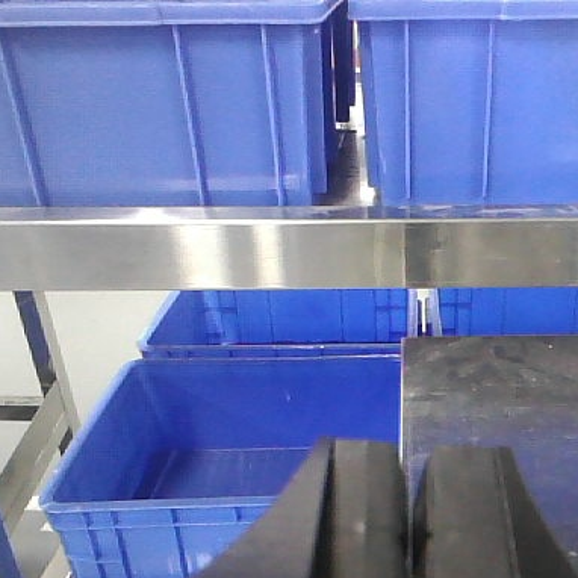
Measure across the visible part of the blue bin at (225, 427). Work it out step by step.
True span ≈ 44.0 cm
Endpoints: (60, 537), (331, 357)
Span in pixels = √((331 - 60)² + (537 - 357)²) = 325 px
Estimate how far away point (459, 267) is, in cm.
60.1
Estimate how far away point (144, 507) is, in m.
0.822
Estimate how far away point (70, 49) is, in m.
0.566
